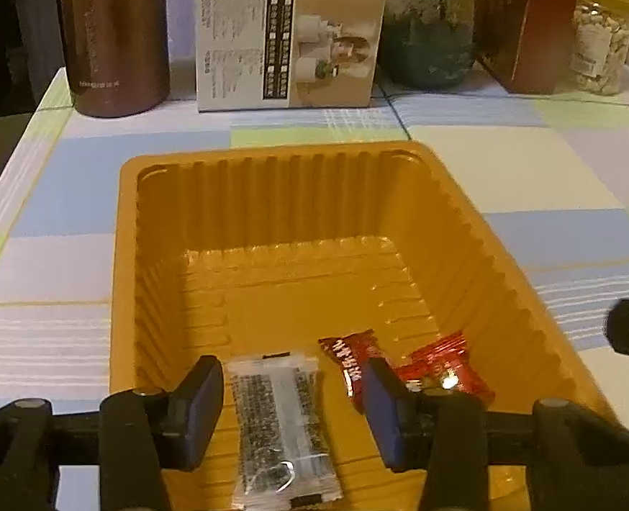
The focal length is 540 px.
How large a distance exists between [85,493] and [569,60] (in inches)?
27.63

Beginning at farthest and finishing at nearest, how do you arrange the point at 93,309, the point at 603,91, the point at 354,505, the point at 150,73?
the point at 603,91 → the point at 150,73 → the point at 93,309 → the point at 354,505

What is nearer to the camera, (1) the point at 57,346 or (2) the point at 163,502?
(2) the point at 163,502

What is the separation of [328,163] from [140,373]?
0.650ft

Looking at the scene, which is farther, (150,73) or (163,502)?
(150,73)

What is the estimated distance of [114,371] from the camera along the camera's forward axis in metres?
0.21

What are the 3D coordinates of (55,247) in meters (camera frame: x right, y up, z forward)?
(-0.189, 0.005, 0.361)

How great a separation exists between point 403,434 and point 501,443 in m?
0.02

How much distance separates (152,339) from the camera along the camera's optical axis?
0.815 ft

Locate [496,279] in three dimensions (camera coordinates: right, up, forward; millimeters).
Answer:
(100, -14, 284)

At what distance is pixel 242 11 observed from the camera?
1.498ft

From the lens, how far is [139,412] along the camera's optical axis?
9.1 centimetres

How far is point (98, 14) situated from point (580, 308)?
481mm

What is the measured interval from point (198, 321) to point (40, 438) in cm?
24.2

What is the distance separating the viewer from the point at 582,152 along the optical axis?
1.656ft

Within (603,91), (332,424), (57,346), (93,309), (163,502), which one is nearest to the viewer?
(163,502)

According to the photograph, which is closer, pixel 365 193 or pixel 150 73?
pixel 365 193

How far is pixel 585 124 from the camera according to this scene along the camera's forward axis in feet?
1.81

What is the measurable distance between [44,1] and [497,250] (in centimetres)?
73.9

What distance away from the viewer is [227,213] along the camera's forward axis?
356 mm

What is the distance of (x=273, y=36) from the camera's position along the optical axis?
18.82 inches

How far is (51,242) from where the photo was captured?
0.36 meters

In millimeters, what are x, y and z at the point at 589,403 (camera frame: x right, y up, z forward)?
(124, -67, 213)
